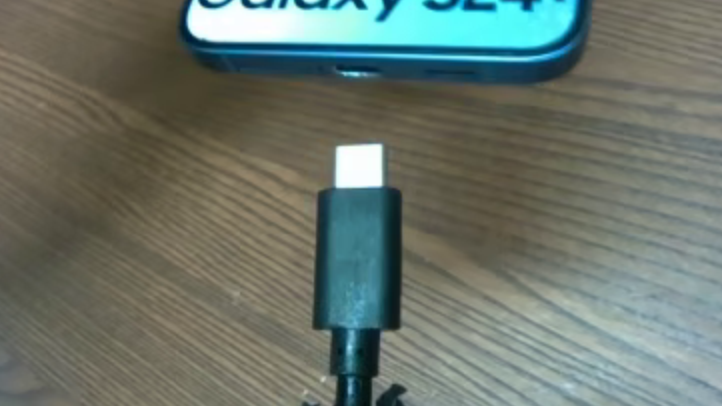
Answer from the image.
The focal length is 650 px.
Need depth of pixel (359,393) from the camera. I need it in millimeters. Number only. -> 86
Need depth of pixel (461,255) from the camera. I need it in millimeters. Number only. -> 308
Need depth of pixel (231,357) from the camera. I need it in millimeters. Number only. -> 328
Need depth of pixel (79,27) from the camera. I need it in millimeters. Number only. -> 448
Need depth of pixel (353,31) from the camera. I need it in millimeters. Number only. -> 113
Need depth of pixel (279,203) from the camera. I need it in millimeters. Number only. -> 349
